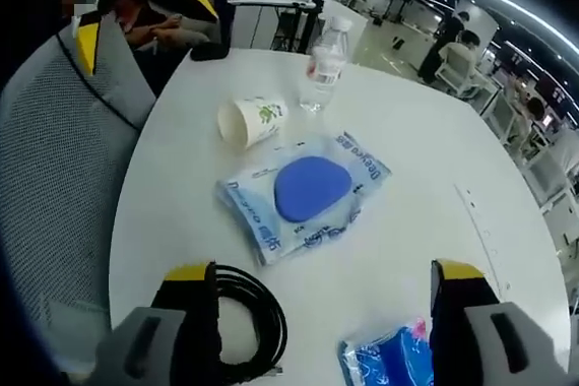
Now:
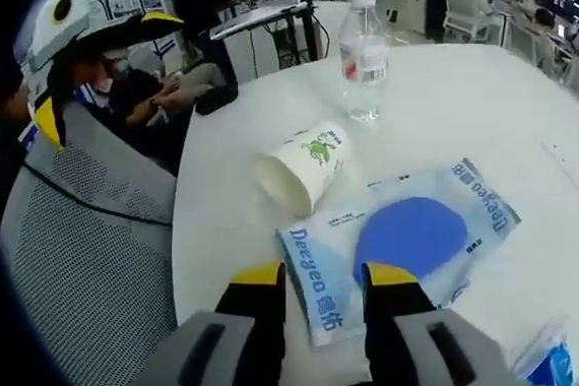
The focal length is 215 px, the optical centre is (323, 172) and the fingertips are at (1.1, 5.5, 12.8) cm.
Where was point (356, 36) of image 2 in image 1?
[322, 47]
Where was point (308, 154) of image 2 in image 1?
[257, 113]
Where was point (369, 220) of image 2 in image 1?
[284, 167]
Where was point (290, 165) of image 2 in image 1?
[244, 114]
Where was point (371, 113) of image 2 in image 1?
[315, 105]
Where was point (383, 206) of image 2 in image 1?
[293, 160]
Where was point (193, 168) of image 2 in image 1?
[172, 95]
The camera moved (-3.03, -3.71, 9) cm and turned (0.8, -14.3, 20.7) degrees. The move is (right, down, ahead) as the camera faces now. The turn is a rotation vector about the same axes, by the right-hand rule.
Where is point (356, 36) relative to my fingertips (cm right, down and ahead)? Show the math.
Same point in image 1: (322, 47)
Lens distortion: too large to triangulate
Estimated depth ≈ 20.6 cm
Right of the camera ≈ 3.7 cm
Down from the camera ≈ -15.5 cm
From the fingertips = (right, down, depth) - fingertips = (3.7, -15.5, 20.6) - (1.1, 5.5, 12.8) = (2.6, -21.0, 7.8) cm
Is that point where the fingertips would close? no
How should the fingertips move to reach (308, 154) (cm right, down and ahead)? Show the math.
Same point in image 1: (257, 113)
Lens distortion: too large to triangulate
Estimated depth ≈ 17.7 cm
Right of the camera = (x - centre x) · depth / focal length = (308 - 323) · 17.7 / 215 = -1.2 cm
Down from the camera = (y - centre y) · depth / focal length = (154 - 172) · 17.7 / 215 = -1.5 cm
From the fingertips = (right, down, depth) - fingertips = (-1.2, -1.5, 17.7) - (1.1, 5.5, 12.8) = (-2.3, -7.0, 4.9) cm
Is that point where the fingertips would close? no
